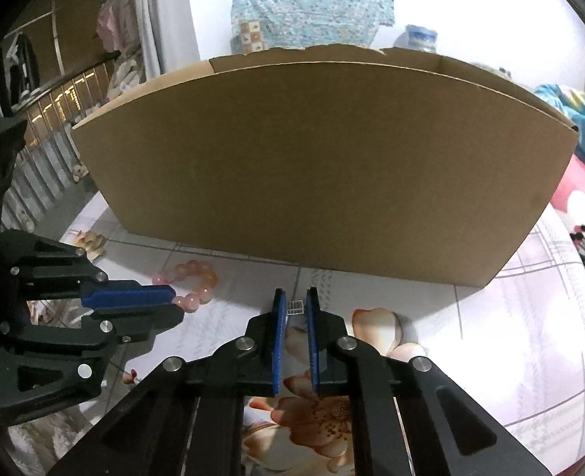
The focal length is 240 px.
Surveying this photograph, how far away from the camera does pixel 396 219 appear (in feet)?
0.31

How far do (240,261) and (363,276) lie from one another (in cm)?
7.7

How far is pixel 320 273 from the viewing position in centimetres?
14.0

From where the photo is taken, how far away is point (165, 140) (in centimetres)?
9.2

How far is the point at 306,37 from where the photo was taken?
1441mm

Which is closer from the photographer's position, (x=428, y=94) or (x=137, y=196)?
(x=428, y=94)

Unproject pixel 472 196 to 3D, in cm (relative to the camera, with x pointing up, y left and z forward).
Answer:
(1.6, -7.0, 7.3)

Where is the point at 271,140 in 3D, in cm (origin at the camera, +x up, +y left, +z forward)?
(3.5, 0.8, 8.2)

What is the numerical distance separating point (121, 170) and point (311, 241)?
0.13m

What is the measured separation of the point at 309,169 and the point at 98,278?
12.6 centimetres

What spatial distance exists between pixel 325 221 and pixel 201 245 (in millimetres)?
96

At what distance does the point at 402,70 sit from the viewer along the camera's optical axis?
5.0 centimetres

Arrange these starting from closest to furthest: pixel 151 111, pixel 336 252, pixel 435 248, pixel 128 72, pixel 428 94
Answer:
pixel 428 94, pixel 151 111, pixel 435 248, pixel 336 252, pixel 128 72

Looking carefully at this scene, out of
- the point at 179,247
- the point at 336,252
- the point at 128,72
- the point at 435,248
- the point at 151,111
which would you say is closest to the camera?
the point at 151,111

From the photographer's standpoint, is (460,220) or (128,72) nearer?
(460,220)

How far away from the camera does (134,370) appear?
10.5 centimetres

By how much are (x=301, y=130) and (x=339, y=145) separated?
14 mm

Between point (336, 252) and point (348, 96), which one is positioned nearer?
point (348, 96)

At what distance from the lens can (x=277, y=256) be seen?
0.14 m

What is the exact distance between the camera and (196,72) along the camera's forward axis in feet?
0.73

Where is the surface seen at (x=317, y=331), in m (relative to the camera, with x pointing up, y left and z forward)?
(-0.035, -0.009, 0.085)

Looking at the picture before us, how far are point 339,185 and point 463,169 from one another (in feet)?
0.16

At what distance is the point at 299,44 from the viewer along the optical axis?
4.919 feet
